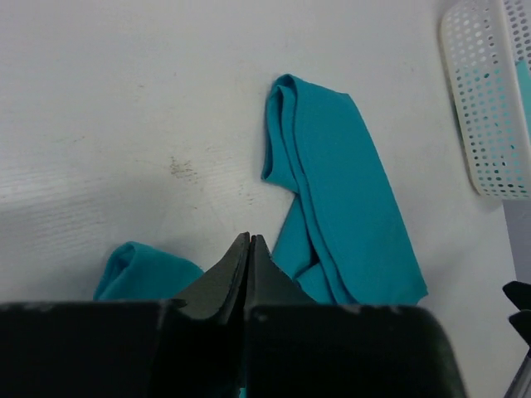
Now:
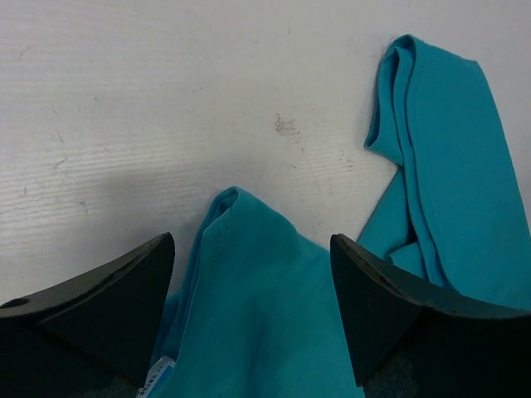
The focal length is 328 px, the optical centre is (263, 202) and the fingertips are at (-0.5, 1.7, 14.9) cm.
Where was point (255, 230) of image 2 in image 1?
[159, 283]
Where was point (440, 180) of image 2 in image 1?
[332, 202]
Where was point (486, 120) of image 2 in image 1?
[362, 144]
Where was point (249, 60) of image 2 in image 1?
[135, 105]
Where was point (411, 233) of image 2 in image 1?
[314, 255]
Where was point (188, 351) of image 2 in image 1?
out of view
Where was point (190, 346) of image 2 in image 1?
out of view
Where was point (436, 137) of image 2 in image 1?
[324, 163]
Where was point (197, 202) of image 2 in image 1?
[91, 262]
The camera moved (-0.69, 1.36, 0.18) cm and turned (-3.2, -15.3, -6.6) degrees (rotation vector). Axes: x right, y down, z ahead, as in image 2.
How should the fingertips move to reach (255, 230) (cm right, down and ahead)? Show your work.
In image 1: (159, 283)
Lens distortion: small
With the camera's turn undone = (159, 283) rotated by (3.2, 15.3, 6.6) degrees = (243, 253)
Disparity in y = 253 - 230 = 23 px
Pixels from centre = 253 - 202 = 51 px
Depth = (focal length · move down - pixels from centre · move ahead) / disparity = (328 · 1.36 - 51 · 0.18) / 23 = (446.08 - 9.18) / 23 = 436.9 / 23 = 19.0 cm
Right of the camera = (x - centre x) · depth / focal length = (255 - 263) · 19.0 / 328 = -0.5 cm
Down from the camera = (y - centre y) · depth / focal length = (230 - 202) · 19.0 / 328 = 1.6 cm
Offset = (right, down, depth) - fingertips = (-0.5, 1.6, 19.0) - (-0.5, 1.7, 14.9) = (0.0, -0.1, 4.1) cm
Between the fingers? no
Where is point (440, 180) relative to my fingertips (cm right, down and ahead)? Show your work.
In image 1: (332, 202)
Lens distortion: small
With the camera's turn undone = (332, 202) rotated by (3.2, 15.3, 6.6) degrees = (432, 197)
Disparity in y = 197 - 180 = 17 px
Pixels from centre = 197 - 202 = -5 px
Depth = (focal length · move down - pixels from centre · move ahead) / disparity = (328 · 1.36 - (-5) · 0.18) / 17 = (446.08 - (-0.9)) / 17 = 446.98 / 17 = 26.3 cm
Right of the camera = (x - centre x) · depth / focal length = (440 - 263) · 26.3 / 328 = 14.2 cm
Down from the camera = (y - centre y) · depth / focal length = (180 - 202) · 26.3 / 328 = -1.8 cm
Offset = (right, down, depth) - fingertips = (14.2, -1.8, 26.3) - (-0.5, 1.7, 14.9) = (14.7, -3.5, 11.4) cm
Between the fingers? no
